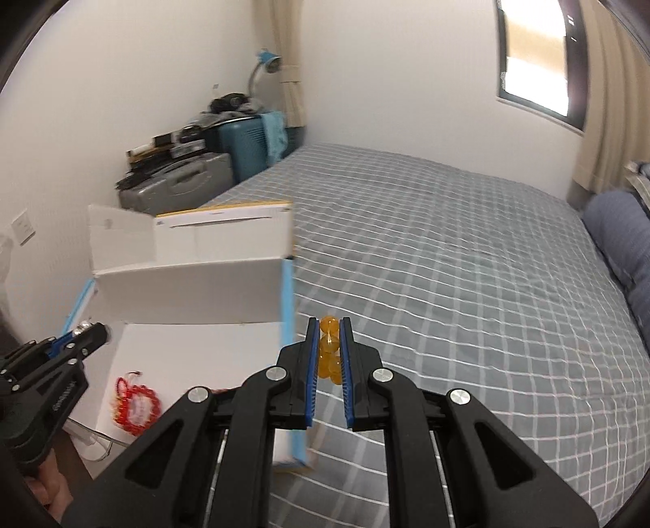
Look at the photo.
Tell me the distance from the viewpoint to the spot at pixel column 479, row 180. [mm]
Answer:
932 mm
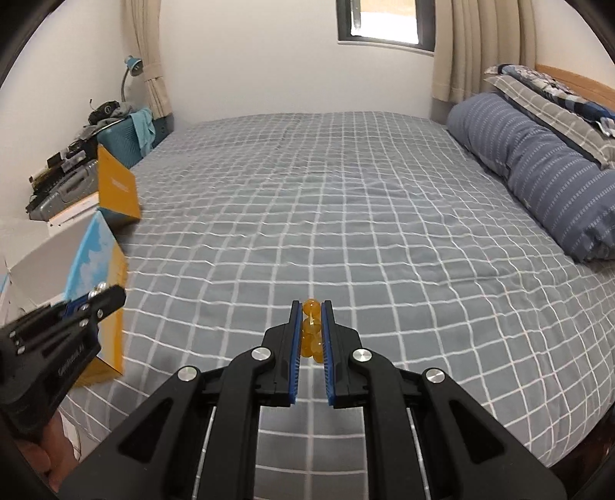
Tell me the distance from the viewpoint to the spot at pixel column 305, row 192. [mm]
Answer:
522 mm
